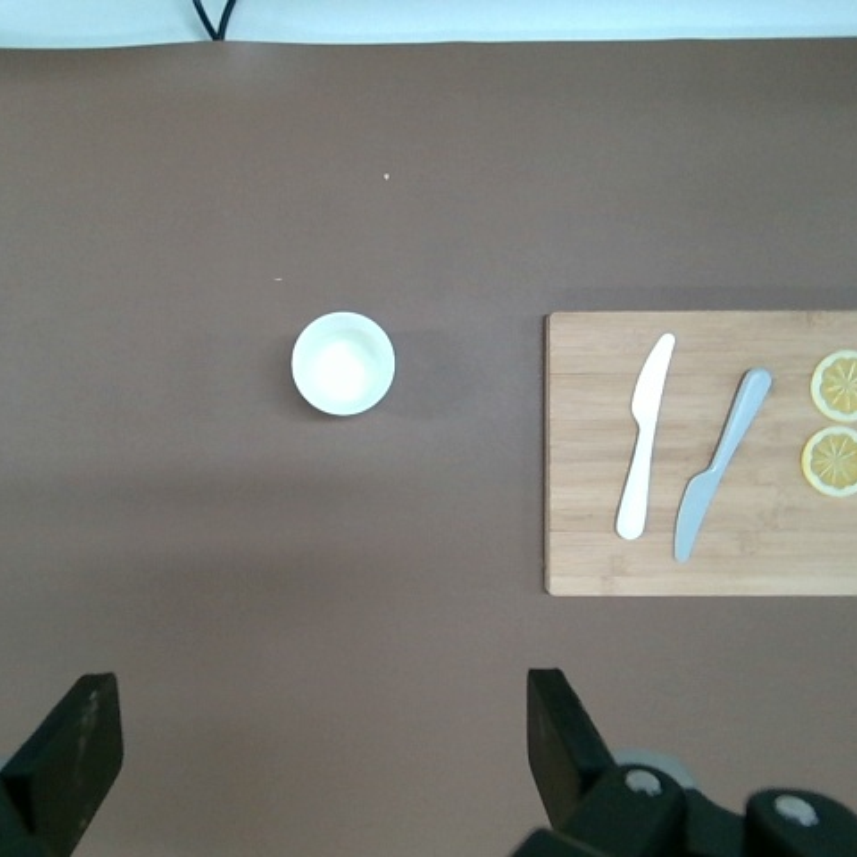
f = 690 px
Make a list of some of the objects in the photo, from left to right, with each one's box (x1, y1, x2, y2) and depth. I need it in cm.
white bowl: [291, 312, 395, 416], 55.3 cm
white knife: [616, 332, 675, 539], 57.1 cm
light blue knife: [675, 368, 771, 562], 56.7 cm

